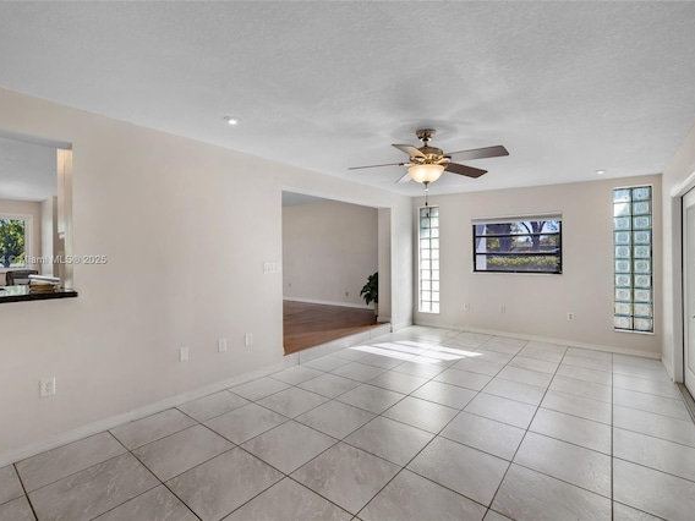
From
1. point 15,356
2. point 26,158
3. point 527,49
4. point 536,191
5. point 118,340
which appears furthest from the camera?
point 536,191

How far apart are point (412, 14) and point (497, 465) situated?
2723 millimetres

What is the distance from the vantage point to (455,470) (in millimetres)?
2371

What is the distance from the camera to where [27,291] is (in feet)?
9.17

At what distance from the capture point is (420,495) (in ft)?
6.92

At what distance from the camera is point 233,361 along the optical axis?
3.83 meters

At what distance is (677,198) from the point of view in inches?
160

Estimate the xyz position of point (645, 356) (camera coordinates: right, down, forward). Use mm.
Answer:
(4078, 1316, 4989)

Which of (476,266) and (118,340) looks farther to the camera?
(476,266)

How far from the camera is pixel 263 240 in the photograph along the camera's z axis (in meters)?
4.15

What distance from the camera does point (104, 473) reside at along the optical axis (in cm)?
229

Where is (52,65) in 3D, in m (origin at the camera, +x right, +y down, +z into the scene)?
(-1.74, -1.15, 2.08)

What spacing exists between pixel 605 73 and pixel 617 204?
148 inches

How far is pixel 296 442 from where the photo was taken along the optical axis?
271cm

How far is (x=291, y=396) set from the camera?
3.56 meters

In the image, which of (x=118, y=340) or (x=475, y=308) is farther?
(x=475, y=308)

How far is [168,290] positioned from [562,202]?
18.3 ft

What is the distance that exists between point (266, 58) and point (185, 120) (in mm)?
1292

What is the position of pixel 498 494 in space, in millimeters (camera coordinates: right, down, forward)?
(889, 1382, 2132)

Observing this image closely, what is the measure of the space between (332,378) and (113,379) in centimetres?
216

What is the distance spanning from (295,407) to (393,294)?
351 cm

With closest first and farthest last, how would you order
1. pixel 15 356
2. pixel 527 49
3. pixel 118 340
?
pixel 527 49 → pixel 15 356 → pixel 118 340

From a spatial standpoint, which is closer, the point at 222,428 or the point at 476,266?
the point at 222,428
